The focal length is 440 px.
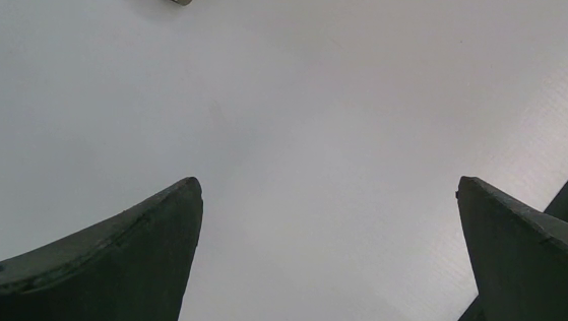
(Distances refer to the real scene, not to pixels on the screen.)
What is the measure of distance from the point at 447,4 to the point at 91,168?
0.284m

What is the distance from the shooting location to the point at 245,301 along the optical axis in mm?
325

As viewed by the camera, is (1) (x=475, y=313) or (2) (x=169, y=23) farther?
(2) (x=169, y=23)

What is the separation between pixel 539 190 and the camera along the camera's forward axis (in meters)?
0.294

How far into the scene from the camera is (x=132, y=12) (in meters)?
0.329

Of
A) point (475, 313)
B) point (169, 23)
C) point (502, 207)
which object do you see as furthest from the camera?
point (169, 23)

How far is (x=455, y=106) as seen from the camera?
29.9 centimetres

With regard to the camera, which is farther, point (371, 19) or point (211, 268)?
point (211, 268)

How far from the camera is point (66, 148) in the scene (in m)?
0.339

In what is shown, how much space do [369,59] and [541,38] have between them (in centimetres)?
12.4

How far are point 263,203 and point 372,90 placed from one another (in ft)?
0.368

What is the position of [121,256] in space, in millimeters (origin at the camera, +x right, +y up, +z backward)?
(-34, -20, -98)

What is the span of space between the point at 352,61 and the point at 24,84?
0.241 m

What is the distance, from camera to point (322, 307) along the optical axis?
0.317 metres

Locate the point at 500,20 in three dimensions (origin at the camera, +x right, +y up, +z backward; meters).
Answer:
(0.155, 0.100, -0.293)

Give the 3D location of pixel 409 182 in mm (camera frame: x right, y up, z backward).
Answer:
(90, -15, -306)

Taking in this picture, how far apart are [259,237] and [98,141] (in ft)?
0.449

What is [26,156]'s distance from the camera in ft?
1.127

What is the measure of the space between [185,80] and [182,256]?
0.213 meters

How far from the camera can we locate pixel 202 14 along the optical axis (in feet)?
1.057

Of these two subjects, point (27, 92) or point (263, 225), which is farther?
point (27, 92)

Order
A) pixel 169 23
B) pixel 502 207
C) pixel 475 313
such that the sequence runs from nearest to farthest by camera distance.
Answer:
pixel 502 207 → pixel 475 313 → pixel 169 23

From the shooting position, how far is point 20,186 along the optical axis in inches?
13.58
